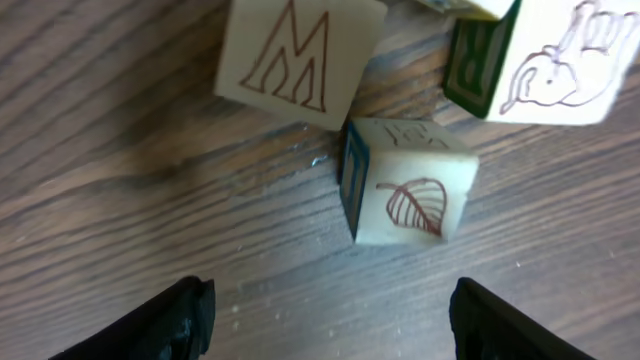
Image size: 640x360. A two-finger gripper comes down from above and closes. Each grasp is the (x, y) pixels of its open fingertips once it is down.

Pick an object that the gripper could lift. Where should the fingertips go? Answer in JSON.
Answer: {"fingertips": [[276, 177], [504, 161]]}

